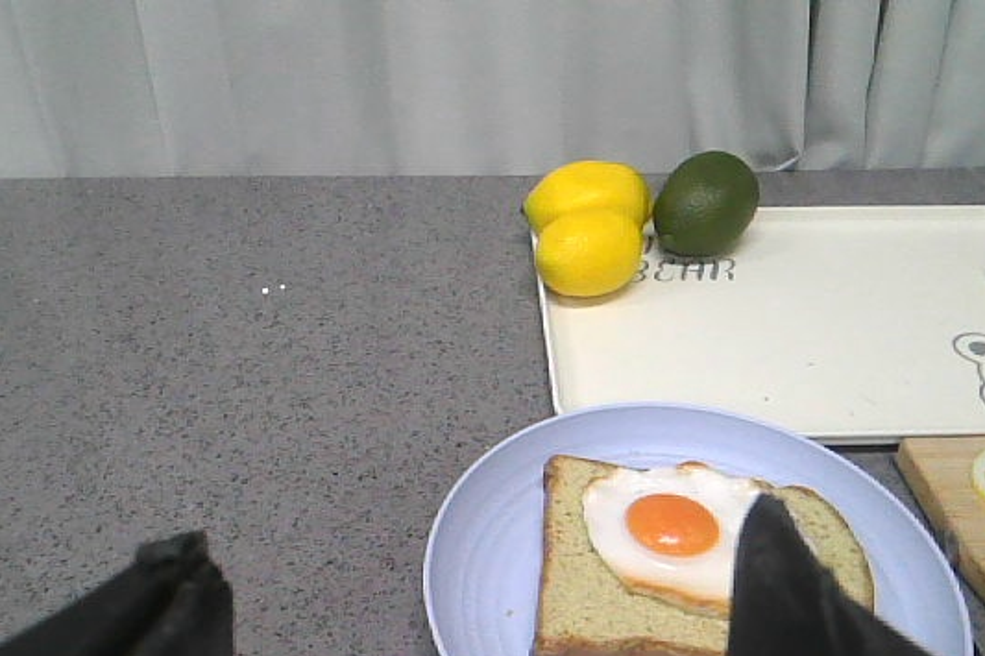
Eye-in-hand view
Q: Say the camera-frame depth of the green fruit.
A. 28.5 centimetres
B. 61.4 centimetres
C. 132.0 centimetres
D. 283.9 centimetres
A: B
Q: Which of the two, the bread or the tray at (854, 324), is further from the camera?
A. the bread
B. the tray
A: B
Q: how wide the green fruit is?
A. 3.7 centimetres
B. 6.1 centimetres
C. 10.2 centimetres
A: B
